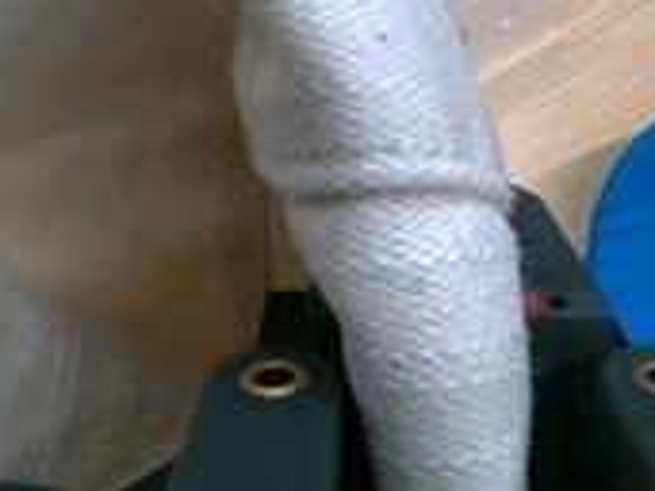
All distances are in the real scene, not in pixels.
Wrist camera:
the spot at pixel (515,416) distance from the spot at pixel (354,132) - 29 millimetres
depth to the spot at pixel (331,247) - 76 millimetres
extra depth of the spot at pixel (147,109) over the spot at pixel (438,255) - 48 millimetres
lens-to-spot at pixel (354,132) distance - 73 millimetres
